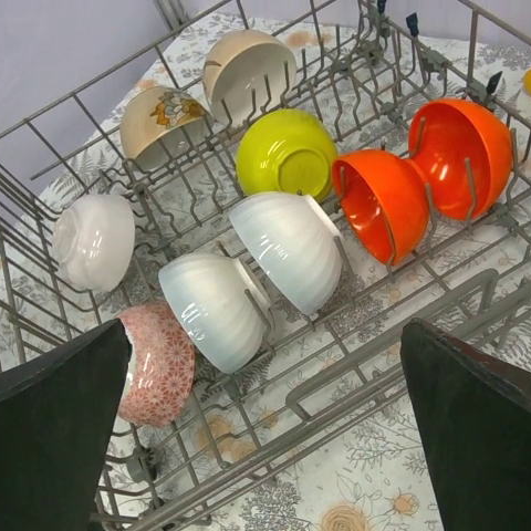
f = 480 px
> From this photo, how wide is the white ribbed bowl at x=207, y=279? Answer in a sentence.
I'd say 0.075 metres.
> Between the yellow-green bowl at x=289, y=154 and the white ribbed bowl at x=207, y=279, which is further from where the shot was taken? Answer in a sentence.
The yellow-green bowl is further away.
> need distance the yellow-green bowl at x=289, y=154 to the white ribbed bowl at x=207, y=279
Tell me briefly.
approx 0.158 metres
